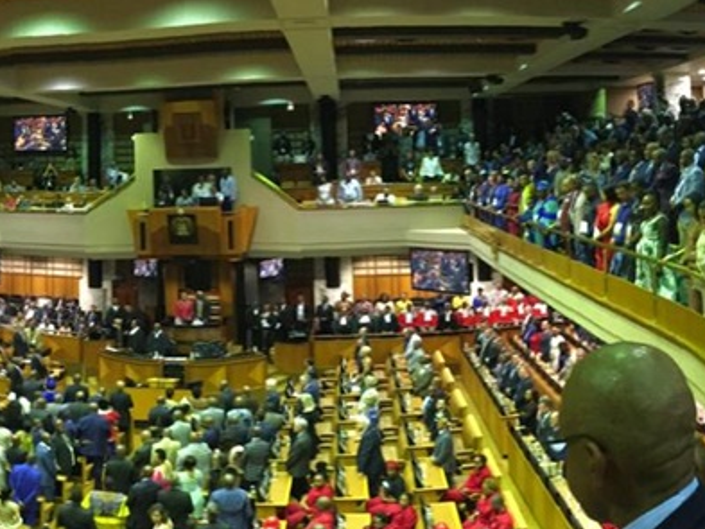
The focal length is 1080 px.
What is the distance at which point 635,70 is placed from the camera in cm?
2661

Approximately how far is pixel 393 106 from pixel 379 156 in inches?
91.2

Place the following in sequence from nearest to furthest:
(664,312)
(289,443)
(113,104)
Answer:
(664,312) → (289,443) → (113,104)

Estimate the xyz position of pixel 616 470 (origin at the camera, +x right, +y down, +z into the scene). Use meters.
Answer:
(0.50, 0.39, 2.14)

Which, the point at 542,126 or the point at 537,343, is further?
the point at 542,126

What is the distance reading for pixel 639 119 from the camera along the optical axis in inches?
717

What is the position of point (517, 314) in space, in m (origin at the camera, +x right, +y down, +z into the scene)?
(3.30, 1.03, 22.69)

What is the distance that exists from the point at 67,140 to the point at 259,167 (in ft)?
21.9

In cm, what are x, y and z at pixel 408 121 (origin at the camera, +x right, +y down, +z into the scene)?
(145, -391, 3005)

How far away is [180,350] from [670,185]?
14.1m

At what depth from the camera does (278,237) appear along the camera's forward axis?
26.0m

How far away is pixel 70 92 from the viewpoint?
77.1 ft

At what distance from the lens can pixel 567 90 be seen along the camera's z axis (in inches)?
1207

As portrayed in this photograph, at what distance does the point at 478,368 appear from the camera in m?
19.3

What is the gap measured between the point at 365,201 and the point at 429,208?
5.26ft

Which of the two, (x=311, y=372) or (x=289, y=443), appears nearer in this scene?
(x=289, y=443)

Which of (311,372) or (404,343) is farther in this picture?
(404,343)

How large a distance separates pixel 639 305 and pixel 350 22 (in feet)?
20.4

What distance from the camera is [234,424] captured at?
14.4m

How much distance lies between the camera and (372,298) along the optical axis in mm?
27265

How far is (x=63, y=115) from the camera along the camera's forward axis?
1236 inches

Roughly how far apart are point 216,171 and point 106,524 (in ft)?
47.5

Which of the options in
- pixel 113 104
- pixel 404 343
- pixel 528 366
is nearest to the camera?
pixel 528 366
